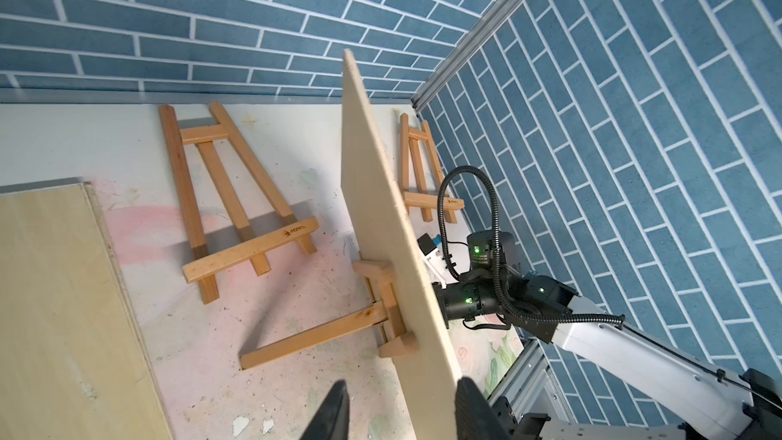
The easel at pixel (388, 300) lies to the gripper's left.
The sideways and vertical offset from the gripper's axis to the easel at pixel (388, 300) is 17 millimeters left and 141 millimeters down.
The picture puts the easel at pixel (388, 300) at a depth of 333 millimeters.
